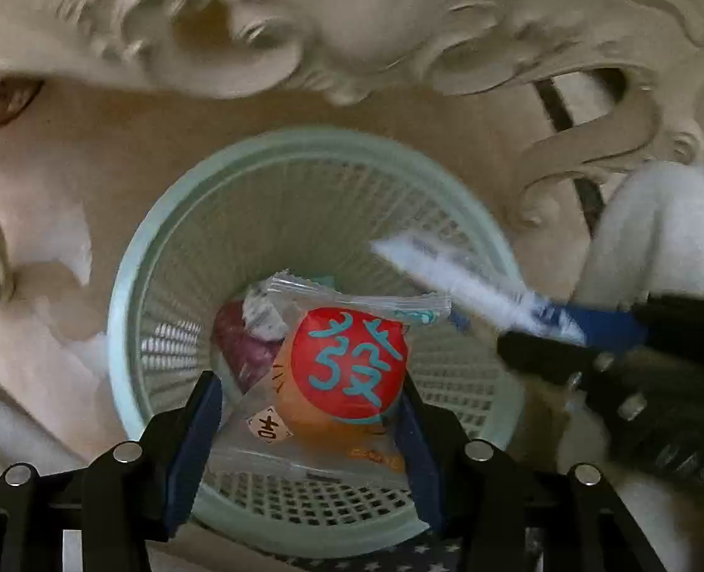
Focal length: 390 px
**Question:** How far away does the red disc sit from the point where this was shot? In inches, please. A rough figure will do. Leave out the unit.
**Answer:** 3

